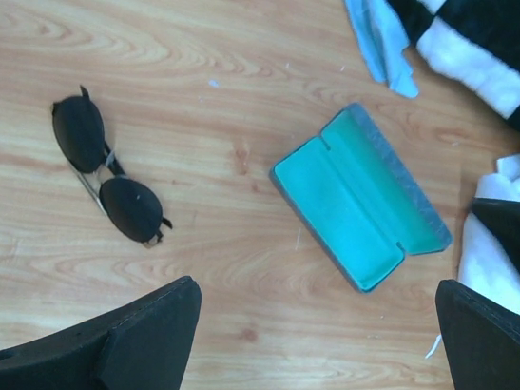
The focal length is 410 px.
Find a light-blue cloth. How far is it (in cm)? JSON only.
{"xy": [383, 40], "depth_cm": 45.0}
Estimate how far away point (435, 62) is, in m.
0.46
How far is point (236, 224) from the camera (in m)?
0.40
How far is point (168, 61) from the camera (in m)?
0.39
